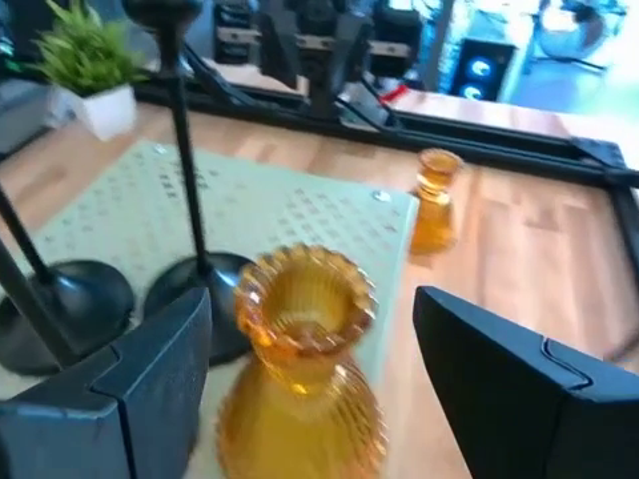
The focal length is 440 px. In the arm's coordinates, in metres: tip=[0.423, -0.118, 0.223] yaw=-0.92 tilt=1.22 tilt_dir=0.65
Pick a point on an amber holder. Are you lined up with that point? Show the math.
Amber holder: at (297, 353)
Where the gripper would land if lowered straight down: (321, 337)
Error right in the picture ~ -0.007 m
Error up in the picture ~ -0.006 m
Picture right, in the arm's axes = (cos(yaw), sin(yaw)) = (cos(-0.92), sin(-0.92)) = (0.606, -0.796)
Picture up, in the arm's axes = (-sin(yaw), cos(yaw)) = (0.796, 0.606)
Move = error right * picture right + error up * picture up = -0.007 * (0.606, -0.796) + (-0.006) * (0.796, 0.606) = (-0.009, 0.002) m
Goal = tip + move = (0.423, -0.118) + (-0.009, 0.002) = (0.414, -0.116) m
Distance to move = sqrt((-0.009)**2 + 0.002**2) = 0.009 m
Lined up (within 0.02 m)? 0.009 < 0.02, so yes
